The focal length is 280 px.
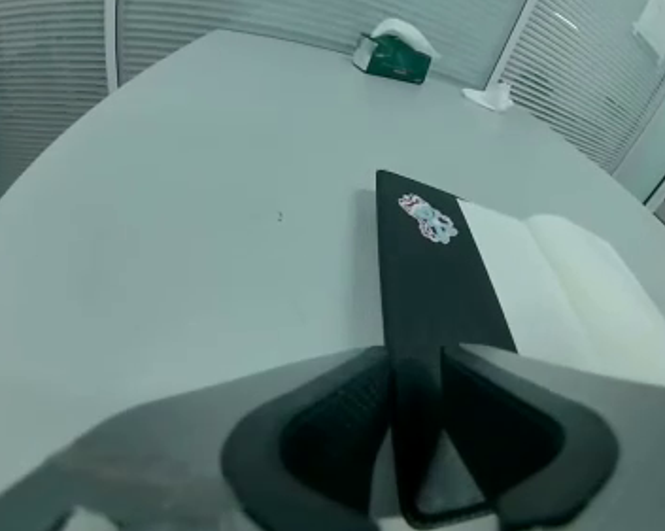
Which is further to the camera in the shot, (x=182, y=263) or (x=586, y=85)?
(x=586, y=85)

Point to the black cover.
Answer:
[437, 261]

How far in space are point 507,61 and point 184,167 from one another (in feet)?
2.97

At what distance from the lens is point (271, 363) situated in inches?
5.60

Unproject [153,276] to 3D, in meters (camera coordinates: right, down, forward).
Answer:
(-0.100, 0.009, 0.157)

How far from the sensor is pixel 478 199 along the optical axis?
0.27 metres

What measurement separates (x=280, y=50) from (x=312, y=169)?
445mm

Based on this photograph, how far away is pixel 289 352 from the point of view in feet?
0.48

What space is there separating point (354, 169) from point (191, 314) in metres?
0.18

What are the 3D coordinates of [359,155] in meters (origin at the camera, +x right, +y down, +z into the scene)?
(0.025, -0.112, 0.277)

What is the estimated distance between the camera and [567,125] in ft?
2.54

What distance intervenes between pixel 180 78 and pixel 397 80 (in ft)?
1.44

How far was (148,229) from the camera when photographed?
0.17 m

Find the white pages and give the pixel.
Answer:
(586, 288)

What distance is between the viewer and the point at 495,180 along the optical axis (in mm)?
305

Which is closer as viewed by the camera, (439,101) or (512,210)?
(512,210)

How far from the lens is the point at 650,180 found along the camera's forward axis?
106.8cm

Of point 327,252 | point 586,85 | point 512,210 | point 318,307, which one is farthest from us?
point 586,85

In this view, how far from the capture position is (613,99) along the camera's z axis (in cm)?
66.3
